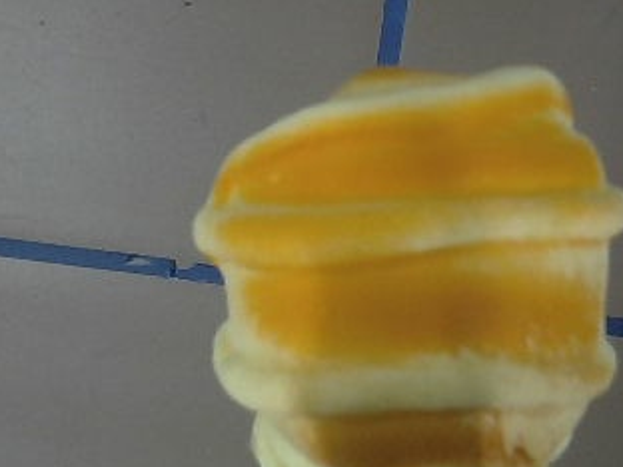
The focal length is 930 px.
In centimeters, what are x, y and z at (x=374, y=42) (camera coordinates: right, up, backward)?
(2.9, 8.6, -41.8)

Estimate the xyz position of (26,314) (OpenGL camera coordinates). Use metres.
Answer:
(-0.142, -0.040, -0.471)

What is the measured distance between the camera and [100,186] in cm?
44.7

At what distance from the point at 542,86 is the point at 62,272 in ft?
1.15

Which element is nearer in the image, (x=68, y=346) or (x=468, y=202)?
(x=468, y=202)

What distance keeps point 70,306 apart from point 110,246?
0.128 ft

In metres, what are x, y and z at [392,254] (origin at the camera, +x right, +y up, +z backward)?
(0.012, -0.003, -0.141)

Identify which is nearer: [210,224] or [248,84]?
[210,224]

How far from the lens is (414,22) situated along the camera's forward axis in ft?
1.36

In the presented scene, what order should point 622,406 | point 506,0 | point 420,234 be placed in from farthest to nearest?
point 622,406, point 506,0, point 420,234

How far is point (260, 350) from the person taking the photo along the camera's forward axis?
144mm

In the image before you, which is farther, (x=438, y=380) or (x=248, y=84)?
(x=248, y=84)

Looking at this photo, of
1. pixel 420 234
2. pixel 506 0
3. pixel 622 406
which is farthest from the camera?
pixel 622 406

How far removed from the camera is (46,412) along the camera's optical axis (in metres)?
0.49

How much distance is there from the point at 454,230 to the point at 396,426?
0.102 ft

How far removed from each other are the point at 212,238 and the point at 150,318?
332 millimetres

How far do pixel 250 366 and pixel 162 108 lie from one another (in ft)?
1.00

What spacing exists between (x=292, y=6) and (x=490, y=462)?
306 mm

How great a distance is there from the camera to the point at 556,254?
0.475ft

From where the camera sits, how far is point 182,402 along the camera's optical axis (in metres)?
0.48

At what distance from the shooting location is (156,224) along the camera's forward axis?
452 mm

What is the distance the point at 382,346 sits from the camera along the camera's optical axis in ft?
0.46

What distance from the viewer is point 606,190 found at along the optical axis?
14.7 cm
